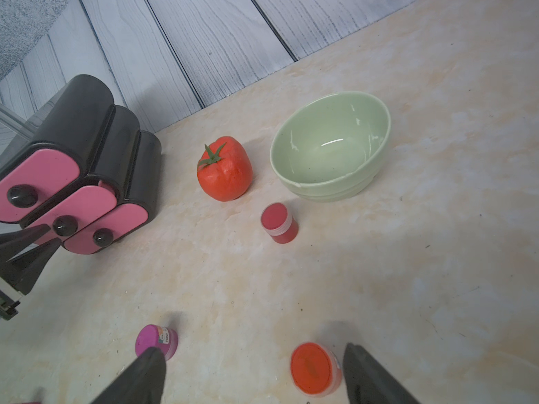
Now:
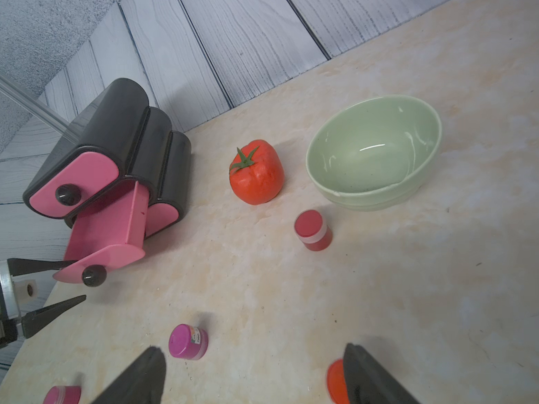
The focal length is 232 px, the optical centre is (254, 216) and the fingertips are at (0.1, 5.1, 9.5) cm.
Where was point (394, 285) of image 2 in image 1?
[354, 271]
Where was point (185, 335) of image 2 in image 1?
[152, 335]
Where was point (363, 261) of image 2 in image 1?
[327, 250]
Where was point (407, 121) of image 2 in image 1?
[361, 116]
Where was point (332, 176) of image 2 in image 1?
[296, 170]
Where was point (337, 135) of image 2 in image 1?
[300, 130]
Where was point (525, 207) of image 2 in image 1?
[465, 193]
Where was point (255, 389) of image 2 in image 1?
[224, 384]
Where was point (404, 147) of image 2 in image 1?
[361, 141]
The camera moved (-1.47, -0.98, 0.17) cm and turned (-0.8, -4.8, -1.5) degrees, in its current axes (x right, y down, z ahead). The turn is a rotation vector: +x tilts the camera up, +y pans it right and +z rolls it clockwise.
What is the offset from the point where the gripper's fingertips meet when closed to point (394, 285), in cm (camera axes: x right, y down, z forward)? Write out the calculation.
Same point in image 1: (354, 271)
Lens distortion: small
Without the rotation = (354, 271) rotated by (0.8, 4.8, 1.5) degrees = (376, 273)
Disparity in x = 376 - 394 = -18 px
Pixels from centre = 376 - 254 = 122 px
Depth = (focal length × move right - pixels from centre × move ahead) / disparity = (232 × (-1.47) - 122 × 0.17) / (-18) = (-341.04 - 20.74) / (-18) = -361.78 / (-18) = 20.1 cm
Right of the camera ≈ 12.1 cm
Down from the camera ≈ 5.5 cm
From the fingertips = (right, down, depth) - fingertips = (12.1, 5.5, 20.1) - (0.1, 5.1, 9.5) = (12.0, 0.4, 10.6) cm
Is that point where the fingertips would close? no
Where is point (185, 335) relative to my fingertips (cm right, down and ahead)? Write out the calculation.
Same point in image 1: (152, 335)
Lens distortion: small
Without the rotation = (152, 335) rotated by (0.8, 4.8, 1.5) degrees = (172, 325)
Disparity in x = 172 - 185 = -13 px
Pixels from centre = 172 - 254 = -82 px
Depth = (focal length × move right - pixels from centre × move ahead) / disparity = (232 × (-1.47) - (-82) × 0.17) / (-13) = (-341.04 - (-13.94)) / (-13) = -327.1 / (-13) = 25.2 cm
Right of the camera ≈ -7.6 cm
Down from the camera ≈ 12.0 cm
From the fingertips = (right, down, depth) - fingertips = (-7.6, 12.0, 25.2) - (0.1, 5.1, 9.5) = (-7.7, 6.9, 15.7) cm
Is that point where the fingertips would close? no
